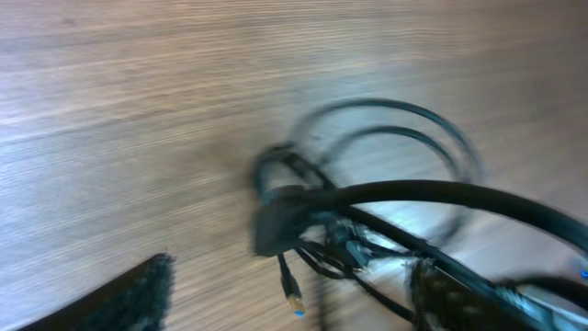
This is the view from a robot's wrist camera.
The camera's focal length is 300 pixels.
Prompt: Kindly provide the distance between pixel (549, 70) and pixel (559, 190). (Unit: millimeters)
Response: 207 millimeters

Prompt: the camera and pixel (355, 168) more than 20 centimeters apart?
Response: yes

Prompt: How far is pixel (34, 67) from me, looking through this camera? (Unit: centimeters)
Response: 19.2 centimeters

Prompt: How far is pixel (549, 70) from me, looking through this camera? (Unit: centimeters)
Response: 44.5 centimeters

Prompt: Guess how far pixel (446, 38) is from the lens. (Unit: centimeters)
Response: 34.6 centimeters

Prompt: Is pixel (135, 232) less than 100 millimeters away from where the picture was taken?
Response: no

